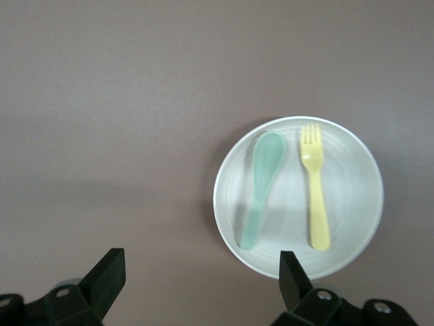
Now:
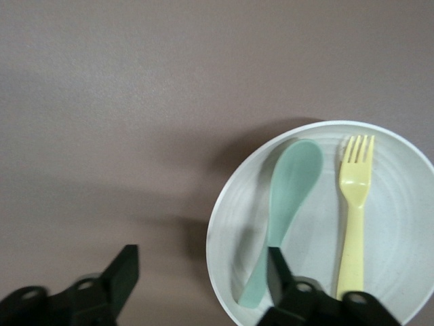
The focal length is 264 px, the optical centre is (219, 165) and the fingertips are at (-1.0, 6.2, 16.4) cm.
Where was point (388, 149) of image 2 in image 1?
[331, 132]
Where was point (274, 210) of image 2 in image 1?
[257, 181]
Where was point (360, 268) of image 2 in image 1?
[324, 217]
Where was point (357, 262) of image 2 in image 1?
[322, 213]
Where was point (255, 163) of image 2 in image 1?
[239, 150]
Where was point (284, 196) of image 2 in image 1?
[263, 171]
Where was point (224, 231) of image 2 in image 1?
[226, 199]
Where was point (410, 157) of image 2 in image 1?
[346, 136]
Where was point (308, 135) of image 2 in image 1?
[274, 128]
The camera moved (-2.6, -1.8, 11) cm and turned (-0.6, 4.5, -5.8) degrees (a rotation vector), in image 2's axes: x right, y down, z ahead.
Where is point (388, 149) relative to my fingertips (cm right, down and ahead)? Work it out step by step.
Match in image 1: (331, 132)
Lens distortion: small
With the camera's turn undone = (331, 132) rotated by (0.6, -4.5, 5.8) degrees = (310, 140)
Disparity in x = 310 - 388 = -78 px
Pixels from centre = 310 - 219 = 91 px
Depth = (focal length · move right - pixels from centre · move ahead) / disparity = (264 · (-2.6) - 91 · 11) / (-78) = (-686.4 - 1001) / (-78) = -1687.4 / (-78) = 21.6 cm
Right of the camera ≈ 14.0 cm
Down from the camera ≈ -1.3 cm
Offset = (right, down, depth) - fingertips = (14.0, -1.3, 21.6) - (-1.0, 6.2, 16.4) = (15.0, -7.5, 5.2) cm
Between the fingers? no
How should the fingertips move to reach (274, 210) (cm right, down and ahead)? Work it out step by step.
Match in image 1: (257, 181)
Lens distortion: small
With the camera's turn undone = (257, 181) rotated by (0.6, -4.5, 5.8) degrees = (234, 181)
Disparity in x = 234 - 274 = -40 px
Pixels from centre = 234 - 219 = 15 px
Depth = (focal length · move right - pixels from centre · move ahead) / disparity = (264 · (-2.6) - 15 · 11) / (-40) = (-686.4 - 165) / (-40) = -851.4 / (-40) = 21.3 cm
Right of the camera = (x - centre x) · depth / focal length = (274 - 219) · 21.3 / 264 = 4.4 cm
Down from the camera = (y - centre y) · depth / focal length = (210 - 165) · 21.3 / 264 = 3.6 cm
Offset = (right, down, depth) - fingertips = (4.4, 3.6, 21.3) - (-1.0, 6.2, 16.4) = (5.4, -2.6, 4.9) cm
Between the fingers? no
